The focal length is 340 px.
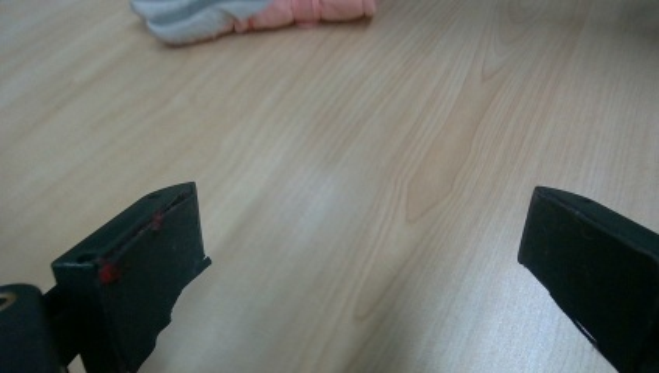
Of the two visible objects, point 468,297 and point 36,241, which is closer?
point 468,297

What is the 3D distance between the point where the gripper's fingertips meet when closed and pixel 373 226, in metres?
0.07

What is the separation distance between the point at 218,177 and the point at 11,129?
0.17 metres

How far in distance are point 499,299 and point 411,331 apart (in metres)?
0.05

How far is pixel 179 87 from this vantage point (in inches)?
10.11

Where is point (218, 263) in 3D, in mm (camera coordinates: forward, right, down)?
(180, -59, 41)

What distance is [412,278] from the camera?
0.17 m

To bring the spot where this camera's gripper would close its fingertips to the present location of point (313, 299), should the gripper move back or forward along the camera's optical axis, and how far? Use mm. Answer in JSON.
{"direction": "forward", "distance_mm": 53}

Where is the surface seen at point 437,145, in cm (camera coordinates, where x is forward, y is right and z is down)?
(21.2, 6.8, -2.6)

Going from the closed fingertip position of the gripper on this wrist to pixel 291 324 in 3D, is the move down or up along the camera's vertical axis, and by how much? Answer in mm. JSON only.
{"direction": "down", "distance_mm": 58}

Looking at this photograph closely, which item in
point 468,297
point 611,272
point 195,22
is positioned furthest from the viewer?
point 195,22

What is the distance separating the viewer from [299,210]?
0.19m

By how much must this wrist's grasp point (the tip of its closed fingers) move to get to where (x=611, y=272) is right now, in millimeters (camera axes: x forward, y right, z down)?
(-49, 45, 9)

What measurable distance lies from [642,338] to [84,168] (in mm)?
273

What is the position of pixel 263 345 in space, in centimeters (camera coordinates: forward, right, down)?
(15.7, -3.1, 7.4)

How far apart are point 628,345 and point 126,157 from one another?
25.4 centimetres

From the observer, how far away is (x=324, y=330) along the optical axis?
159 mm

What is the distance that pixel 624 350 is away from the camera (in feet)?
0.21

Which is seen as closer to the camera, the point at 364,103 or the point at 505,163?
the point at 505,163

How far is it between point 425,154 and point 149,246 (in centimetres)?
17.2

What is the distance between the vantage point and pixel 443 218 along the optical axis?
0.608 ft

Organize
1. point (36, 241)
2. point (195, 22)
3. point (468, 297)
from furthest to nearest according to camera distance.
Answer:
point (195, 22) → point (36, 241) → point (468, 297)

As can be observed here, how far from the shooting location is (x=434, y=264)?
172 millimetres

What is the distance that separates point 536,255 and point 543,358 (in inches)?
3.74

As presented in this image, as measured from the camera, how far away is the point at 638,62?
0.786 feet

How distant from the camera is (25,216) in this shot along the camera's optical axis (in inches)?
8.01

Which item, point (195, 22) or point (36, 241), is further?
point (195, 22)
